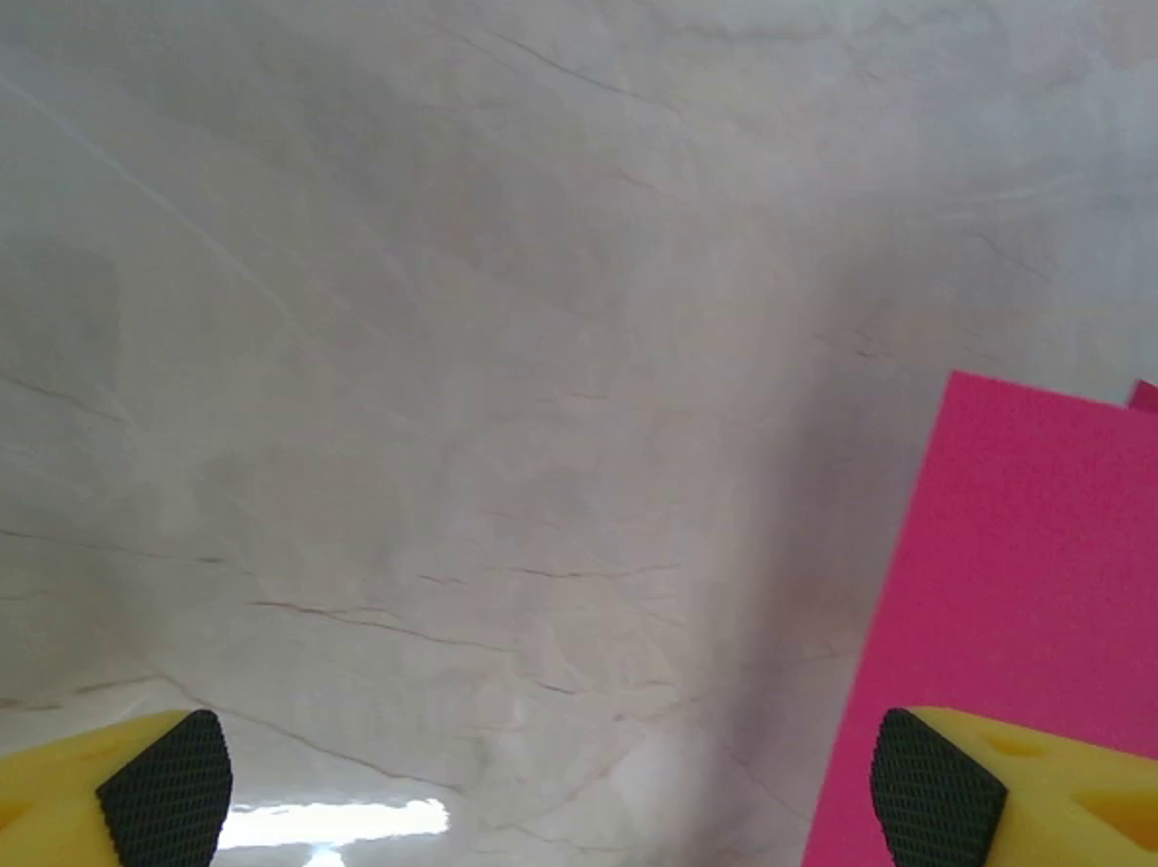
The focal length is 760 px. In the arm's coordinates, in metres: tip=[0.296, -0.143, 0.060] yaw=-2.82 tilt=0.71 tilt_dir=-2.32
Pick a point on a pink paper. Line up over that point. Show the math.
Pink paper: pixel (1025, 613)
Going straight down, the gripper lands at: (389, 644)
Error right in the image ≈ 0.103 m
Error up in the image ≈ -0.002 m
Image right, in the arm's axes = (cos(yaw), sin(yaw)) = (cos(-2.82), sin(-2.82)) = (-0.949, -0.316)
Image up, in the arm's axes = (-sin(yaw), cos(yaw)) = (0.316, -0.949)
Move = error right × image right + error up × image up = 0.103 × (-0.949, -0.316) + (-0.002) × (0.316, -0.949) = (-0.098, -0.031) m
Goal = tip + move = (0.296, -0.143) + (-0.098, -0.031) = (0.198, -0.174) m
Distance to move = √((-0.098)² + (-0.031)²) = 0.103 m
Lined up already (within 0.02 m)? 0.103 ≥ 0.02, so no
